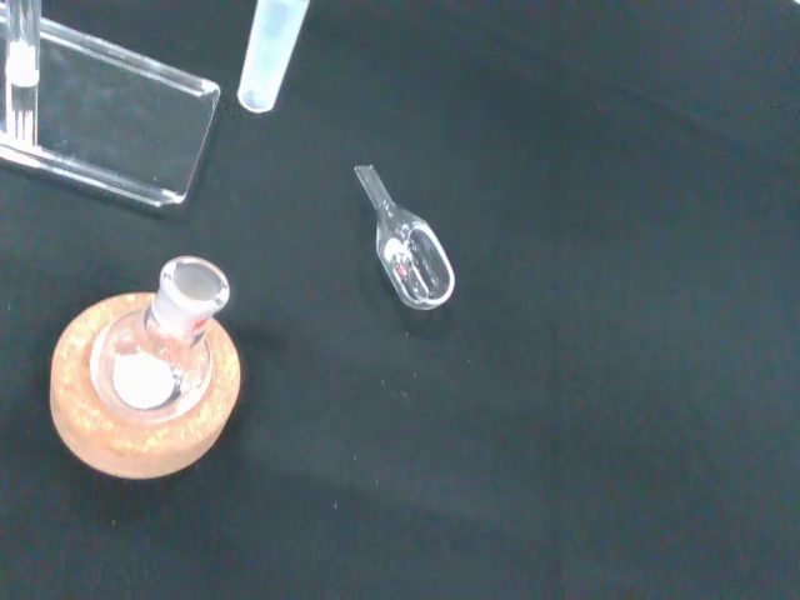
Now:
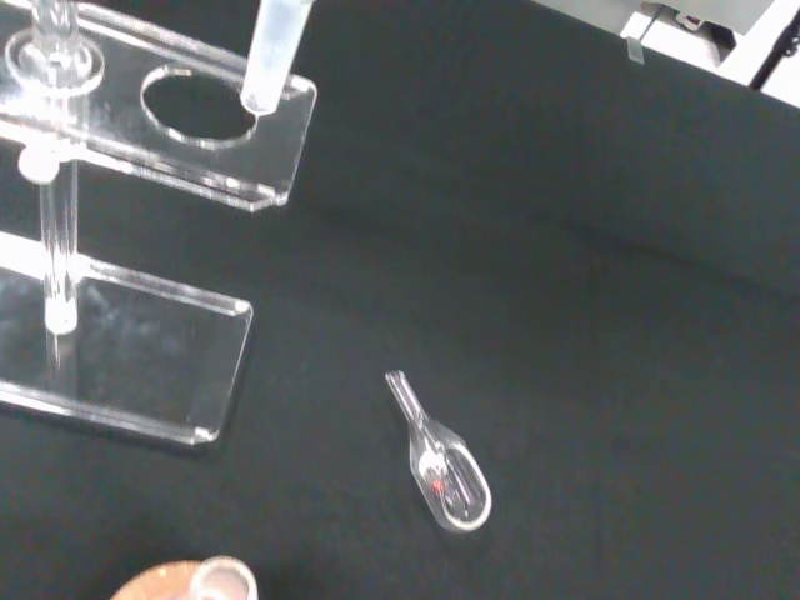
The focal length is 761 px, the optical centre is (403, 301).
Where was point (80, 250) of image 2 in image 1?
[45, 15]
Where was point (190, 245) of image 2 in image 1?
[156, 24]
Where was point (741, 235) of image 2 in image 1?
[708, 88]
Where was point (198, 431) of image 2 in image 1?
[164, 192]
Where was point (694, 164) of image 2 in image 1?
[667, 18]
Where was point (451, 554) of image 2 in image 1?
[413, 330]
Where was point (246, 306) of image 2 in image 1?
[213, 87]
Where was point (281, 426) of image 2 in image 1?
[249, 201]
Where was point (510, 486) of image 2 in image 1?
[472, 280]
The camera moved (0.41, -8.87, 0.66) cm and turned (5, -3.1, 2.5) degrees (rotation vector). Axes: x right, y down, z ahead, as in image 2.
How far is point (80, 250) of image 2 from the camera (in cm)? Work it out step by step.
In image 1: (45, 15)
Lens distortion: small
Corrected for the turn = (45, 15) rotated by (-5, 3.1, -2.5) degrees = (93, 108)
Disparity in y = 108 - 250 = -142 px
Pixels from centre = 108 - 301 = -193 px
Depth = (focal length · move down - pixels from centre · move ahead) / disparity = (761 · (-8.87) - (-193) · 0.66) / (-142) = (-6750.07 - (-127.38)) / (-142) = -6622.69 / (-142) = 46.6 cm
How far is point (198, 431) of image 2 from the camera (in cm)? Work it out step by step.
In image 1: (164, 192)
Lens distortion: small
Corrected for the turn = (164, 192) rotated by (-5, 3.1, -2.5) degrees = (207, 270)
Disparity in y = 270 - 431 = -161 px
Pixels from centre = 270 - 301 = -31 px
Depth = (focal length · move down - pixels from centre · move ahead) / disparity = (761 · (-8.87) - (-31) · 0.66) / (-161) = (-6750.07 - (-20.46)) / (-161) = -6729.61 / (-161) = 41.8 cm
